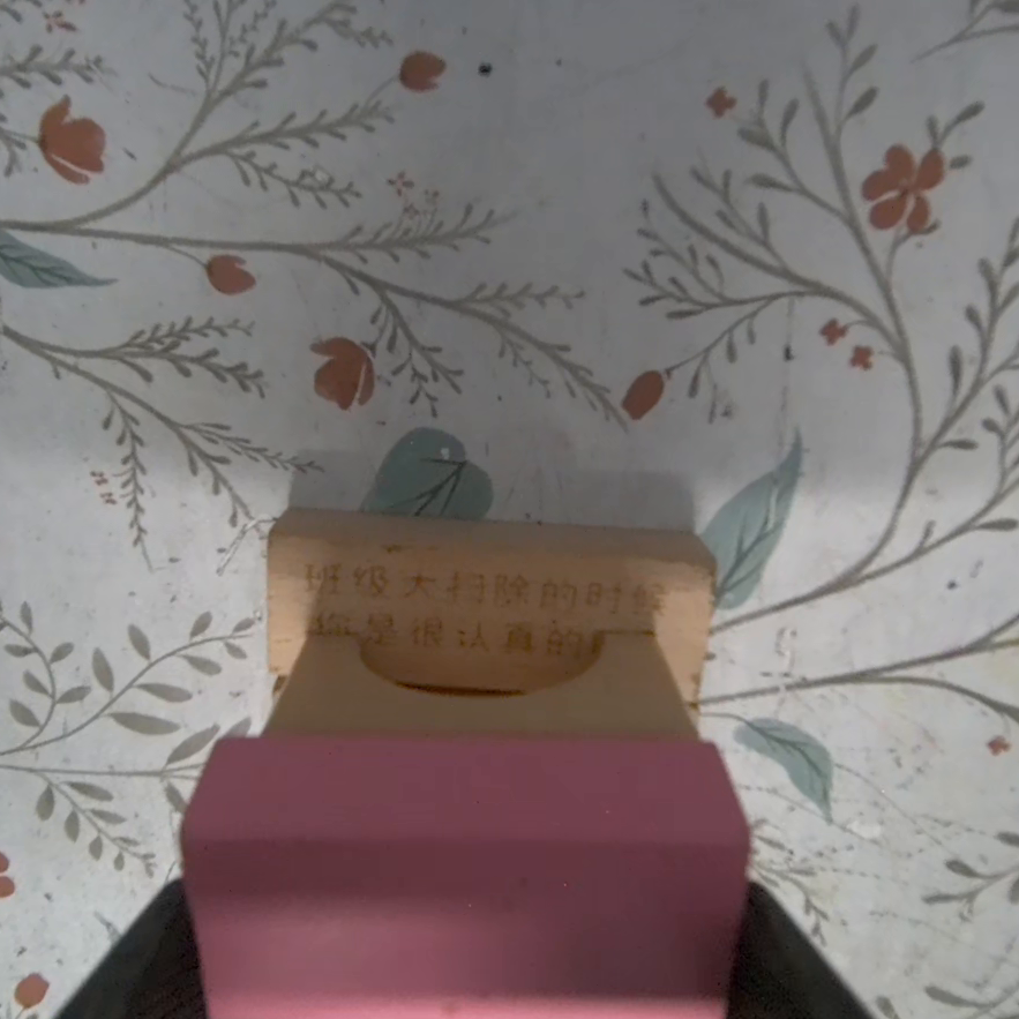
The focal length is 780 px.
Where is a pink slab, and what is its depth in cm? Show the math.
Pixel: (512, 885)
Endpoints: (185, 881), (745, 887)
Size in the image = sqrt((745 - 185)**2 + (887 - 881)**2) = 560 px
Real size ~ 5.9 cm
Distance = focal length * real size / size in the image = 780 * 5.9 / 560 = 8.2 cm
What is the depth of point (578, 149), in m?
0.13
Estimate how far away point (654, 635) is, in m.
0.13
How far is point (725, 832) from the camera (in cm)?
8.1
